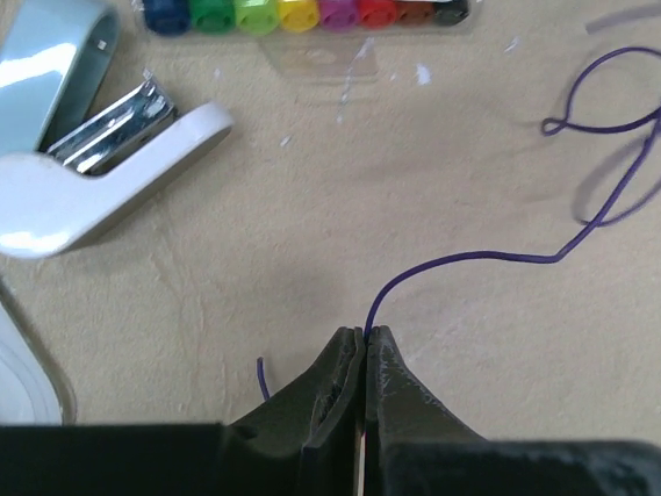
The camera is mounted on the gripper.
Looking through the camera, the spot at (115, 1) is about 5.9 inches away.
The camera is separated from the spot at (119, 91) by 6.1 inches.
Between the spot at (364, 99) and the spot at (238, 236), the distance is 2.4 inches.
